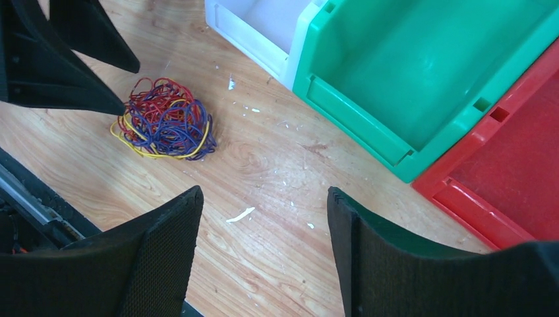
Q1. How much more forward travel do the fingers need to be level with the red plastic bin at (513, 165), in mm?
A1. 51 millimeters

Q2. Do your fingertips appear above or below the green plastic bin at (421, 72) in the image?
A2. Below

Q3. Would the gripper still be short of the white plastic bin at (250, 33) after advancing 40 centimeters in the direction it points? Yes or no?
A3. No

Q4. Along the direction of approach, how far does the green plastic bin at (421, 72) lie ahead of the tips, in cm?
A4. 12.9 centimeters

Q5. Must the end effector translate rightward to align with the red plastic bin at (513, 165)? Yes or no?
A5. Yes

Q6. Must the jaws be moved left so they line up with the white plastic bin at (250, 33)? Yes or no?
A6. Yes

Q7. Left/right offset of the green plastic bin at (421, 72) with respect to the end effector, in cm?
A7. 12.9 centimeters right

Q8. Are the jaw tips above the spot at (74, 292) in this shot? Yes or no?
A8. Yes

